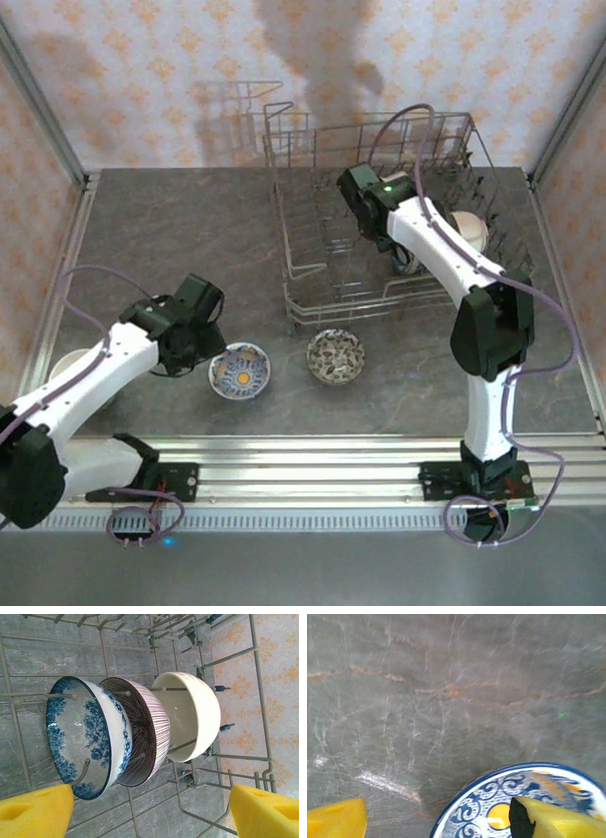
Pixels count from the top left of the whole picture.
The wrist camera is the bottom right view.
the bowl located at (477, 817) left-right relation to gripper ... right
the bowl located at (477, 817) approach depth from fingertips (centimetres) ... 6.1
